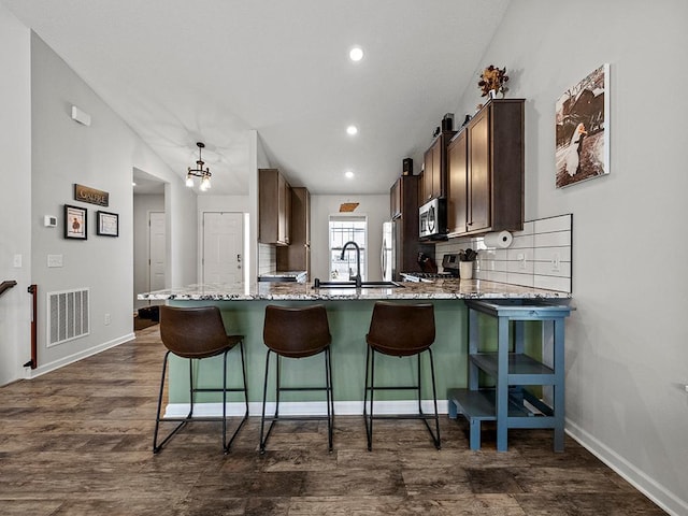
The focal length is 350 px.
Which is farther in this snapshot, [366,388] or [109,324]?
[109,324]

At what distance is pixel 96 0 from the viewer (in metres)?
2.91

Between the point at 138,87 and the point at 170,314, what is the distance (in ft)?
10.5

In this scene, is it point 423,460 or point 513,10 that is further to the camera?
point 513,10

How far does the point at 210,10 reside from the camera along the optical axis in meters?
2.89

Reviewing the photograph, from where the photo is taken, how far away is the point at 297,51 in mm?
3277

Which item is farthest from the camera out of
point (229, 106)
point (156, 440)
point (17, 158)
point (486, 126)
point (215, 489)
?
point (229, 106)

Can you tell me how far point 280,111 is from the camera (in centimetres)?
413

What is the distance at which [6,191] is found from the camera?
10.6ft

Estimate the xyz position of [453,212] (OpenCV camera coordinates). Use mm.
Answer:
(1063, -445, 3457)

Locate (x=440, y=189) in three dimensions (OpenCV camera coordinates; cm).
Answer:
(101, -72, 372)

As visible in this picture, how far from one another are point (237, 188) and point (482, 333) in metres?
5.84

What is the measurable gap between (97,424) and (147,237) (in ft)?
18.0

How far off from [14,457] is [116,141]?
3.88 m

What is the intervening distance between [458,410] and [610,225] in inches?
56.4

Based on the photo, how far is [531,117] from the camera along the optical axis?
8.34 feet

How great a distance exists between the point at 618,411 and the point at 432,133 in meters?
3.78

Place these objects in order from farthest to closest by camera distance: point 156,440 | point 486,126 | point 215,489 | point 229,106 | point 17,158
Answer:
point 229,106 > point 17,158 > point 486,126 > point 156,440 > point 215,489

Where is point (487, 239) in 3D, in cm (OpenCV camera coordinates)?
(120, -16, 297)

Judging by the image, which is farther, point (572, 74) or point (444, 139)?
point (444, 139)

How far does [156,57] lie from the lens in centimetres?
345

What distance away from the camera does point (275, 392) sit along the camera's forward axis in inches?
99.2

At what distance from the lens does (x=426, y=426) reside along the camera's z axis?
2320 millimetres
